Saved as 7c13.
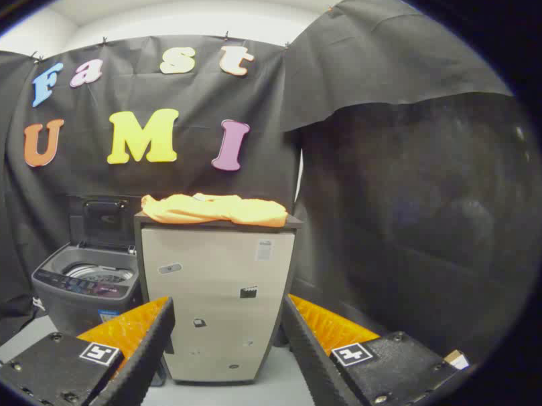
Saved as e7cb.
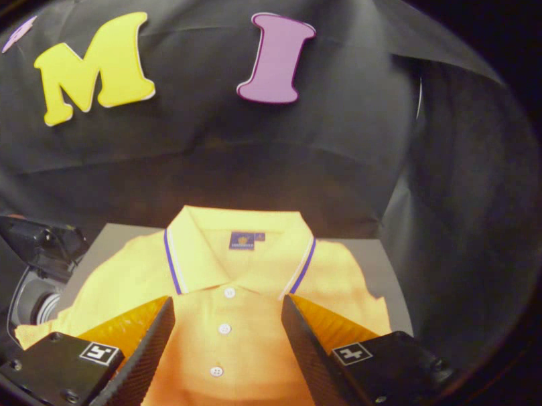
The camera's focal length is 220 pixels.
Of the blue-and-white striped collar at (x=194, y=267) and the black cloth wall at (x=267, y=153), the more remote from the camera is the black cloth wall.
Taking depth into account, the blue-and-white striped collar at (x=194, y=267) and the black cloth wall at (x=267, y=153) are 41.7cm apart.
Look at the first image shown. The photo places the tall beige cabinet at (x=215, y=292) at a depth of 47.8cm.
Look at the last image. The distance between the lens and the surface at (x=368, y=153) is 49.1cm.
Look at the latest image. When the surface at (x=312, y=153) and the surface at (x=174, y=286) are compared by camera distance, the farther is the surface at (x=312, y=153).
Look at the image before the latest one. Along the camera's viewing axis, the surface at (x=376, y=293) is 64.8cm out.
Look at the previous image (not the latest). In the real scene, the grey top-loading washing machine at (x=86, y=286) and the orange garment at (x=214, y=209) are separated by 44.5cm, point to point.
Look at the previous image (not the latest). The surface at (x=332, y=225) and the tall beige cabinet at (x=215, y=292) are 58.0cm apart.
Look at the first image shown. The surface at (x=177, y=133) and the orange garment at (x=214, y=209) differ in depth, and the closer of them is the orange garment at (x=214, y=209).
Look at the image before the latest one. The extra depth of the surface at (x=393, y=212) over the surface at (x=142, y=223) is 19.3cm.
